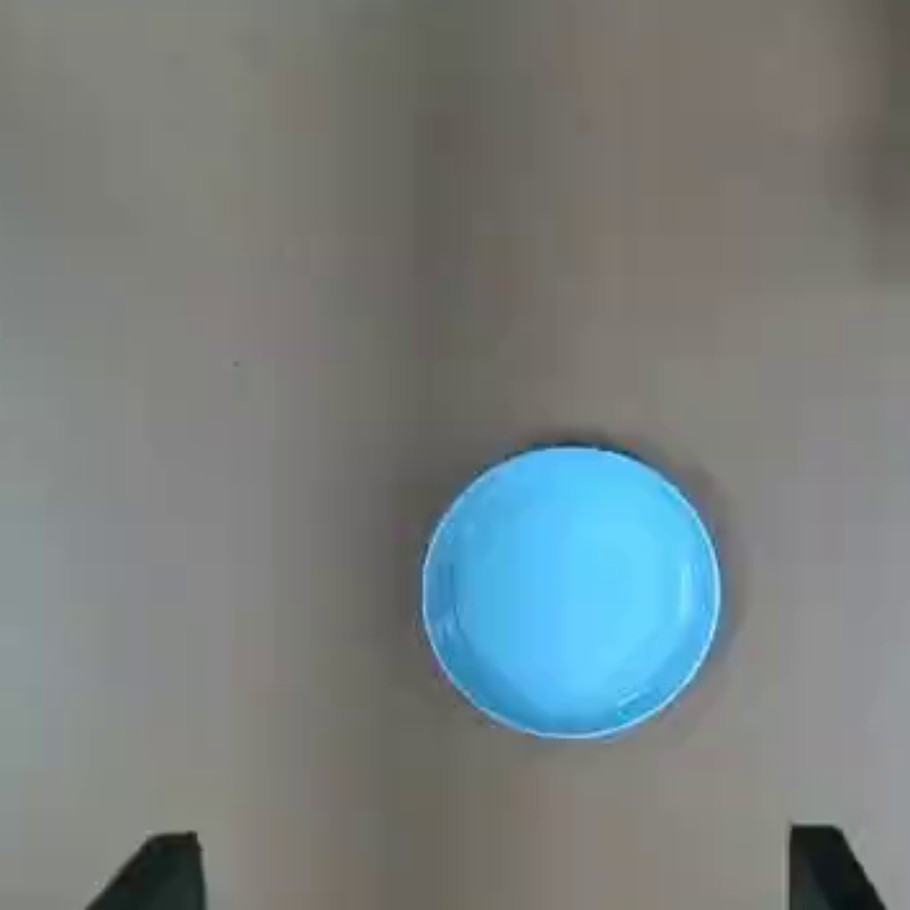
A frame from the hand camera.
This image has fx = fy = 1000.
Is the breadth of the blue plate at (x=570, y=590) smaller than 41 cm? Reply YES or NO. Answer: YES
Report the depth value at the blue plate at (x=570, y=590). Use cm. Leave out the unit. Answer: 68.6
